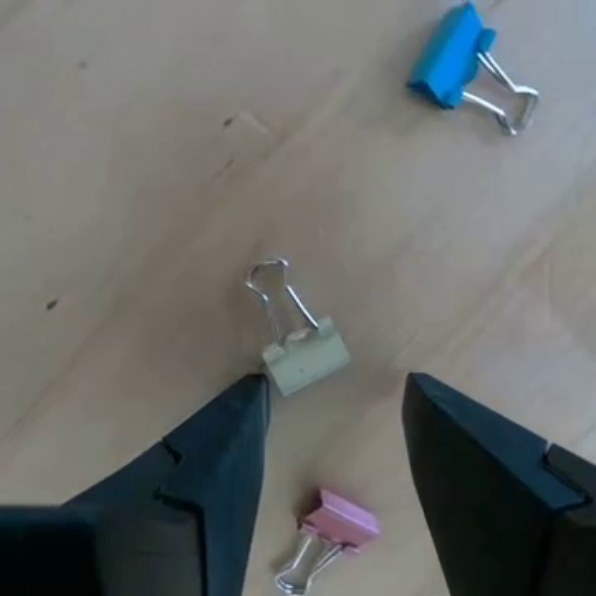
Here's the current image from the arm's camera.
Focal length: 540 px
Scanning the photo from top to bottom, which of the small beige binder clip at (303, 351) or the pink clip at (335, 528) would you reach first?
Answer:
The small beige binder clip
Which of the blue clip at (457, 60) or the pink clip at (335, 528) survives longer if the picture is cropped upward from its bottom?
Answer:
The blue clip
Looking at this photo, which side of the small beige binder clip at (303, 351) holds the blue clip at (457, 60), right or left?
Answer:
Right
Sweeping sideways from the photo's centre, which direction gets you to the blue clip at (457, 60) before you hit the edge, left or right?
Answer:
Right
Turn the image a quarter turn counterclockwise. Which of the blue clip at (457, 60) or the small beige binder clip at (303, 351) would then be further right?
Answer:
The small beige binder clip
